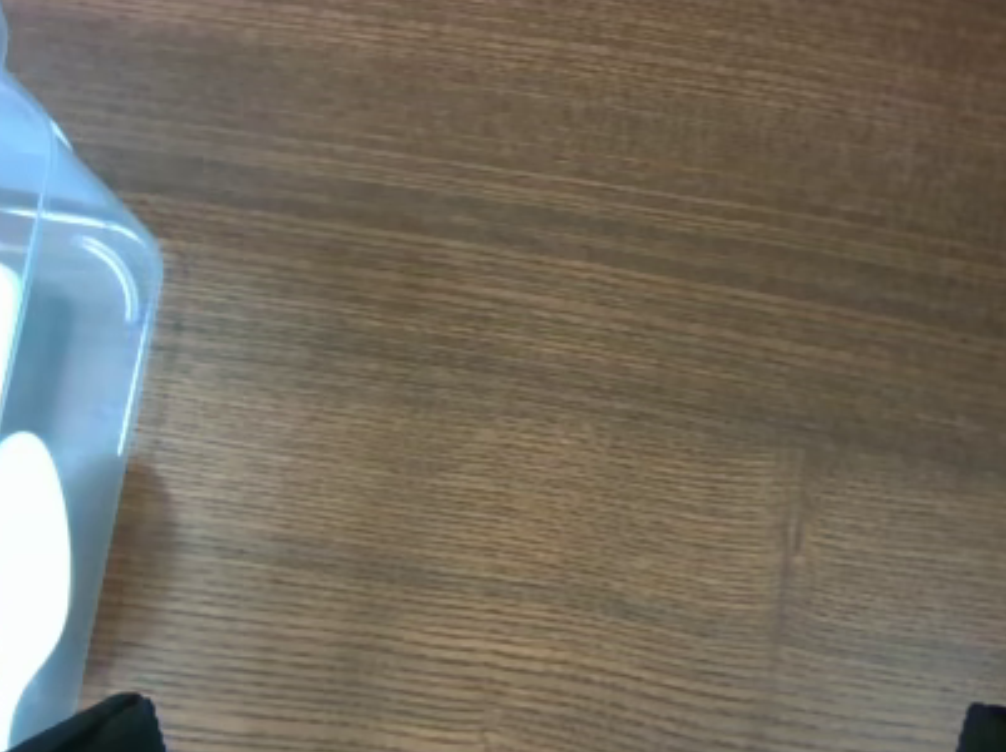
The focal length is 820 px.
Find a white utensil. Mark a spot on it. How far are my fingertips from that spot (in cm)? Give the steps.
Where the fingertips would meet: pixel (555, 739), depth ≈ 9.5 cm
White utensil: pixel (21, 545), depth ≈ 19.8 cm
Forward = object depth − fingertip depth = 19.8 − 9.5 = 10.3 cm
Right of the fingertips ≈ -13.1 cm
Down from the fingertips ≈ -0.9 cm
Straight-line distance = √(forward² + right² + down²) = √(10.3² + (-13.1)² + (-0.9)²) = 16.7 cm
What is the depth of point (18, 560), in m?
0.20
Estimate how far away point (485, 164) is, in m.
0.24
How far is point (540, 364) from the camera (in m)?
0.23
